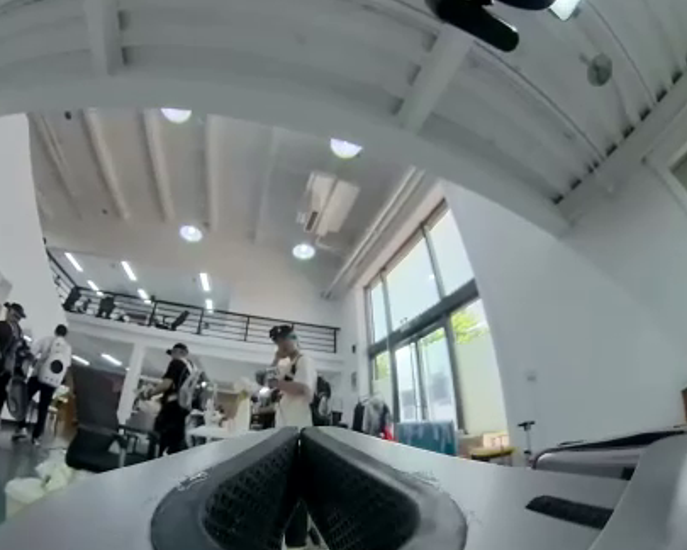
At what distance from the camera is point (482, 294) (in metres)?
3.066

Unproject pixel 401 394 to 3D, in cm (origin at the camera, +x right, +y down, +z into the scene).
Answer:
(114.3, 221.4, 455.8)

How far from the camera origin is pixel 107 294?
16.226 feet

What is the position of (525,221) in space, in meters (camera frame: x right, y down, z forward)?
(2.040, -0.621, 2.684)

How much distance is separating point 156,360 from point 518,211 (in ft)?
22.973

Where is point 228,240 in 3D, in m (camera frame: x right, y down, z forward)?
(-3.105, -1.007, 6.534)

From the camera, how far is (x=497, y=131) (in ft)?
5.522

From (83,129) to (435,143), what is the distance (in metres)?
6.447

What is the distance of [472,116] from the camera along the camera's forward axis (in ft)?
5.262

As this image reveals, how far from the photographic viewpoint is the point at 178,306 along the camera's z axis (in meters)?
5.551

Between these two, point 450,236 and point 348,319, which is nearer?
point 450,236

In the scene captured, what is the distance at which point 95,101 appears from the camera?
0.945 meters

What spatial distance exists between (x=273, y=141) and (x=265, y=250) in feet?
10.142

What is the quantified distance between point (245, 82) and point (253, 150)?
4183mm

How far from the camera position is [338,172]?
5280mm

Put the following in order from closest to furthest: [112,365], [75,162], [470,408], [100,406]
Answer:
[100,406] < [470,408] < [75,162] < [112,365]

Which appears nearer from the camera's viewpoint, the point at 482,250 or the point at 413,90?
the point at 413,90

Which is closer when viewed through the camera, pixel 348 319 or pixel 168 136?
pixel 168 136

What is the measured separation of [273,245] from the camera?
6909 mm

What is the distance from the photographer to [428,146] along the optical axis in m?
1.540

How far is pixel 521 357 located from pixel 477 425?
1.219 meters

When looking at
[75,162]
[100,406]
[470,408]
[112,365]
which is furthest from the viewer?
[112,365]

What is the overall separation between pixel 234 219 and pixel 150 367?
14.255ft
